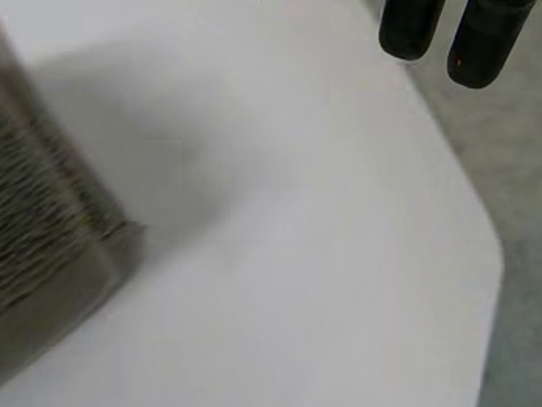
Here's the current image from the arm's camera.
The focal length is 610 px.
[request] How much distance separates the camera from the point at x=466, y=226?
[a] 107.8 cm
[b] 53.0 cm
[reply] [b] 53.0 cm
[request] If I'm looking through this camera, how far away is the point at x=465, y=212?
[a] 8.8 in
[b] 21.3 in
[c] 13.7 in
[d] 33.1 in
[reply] [b] 21.3 in
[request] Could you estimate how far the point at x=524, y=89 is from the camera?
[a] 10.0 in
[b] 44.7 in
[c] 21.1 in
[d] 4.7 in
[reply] [c] 21.1 in
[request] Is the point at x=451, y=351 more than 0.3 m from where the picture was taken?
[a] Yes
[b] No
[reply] [a] Yes
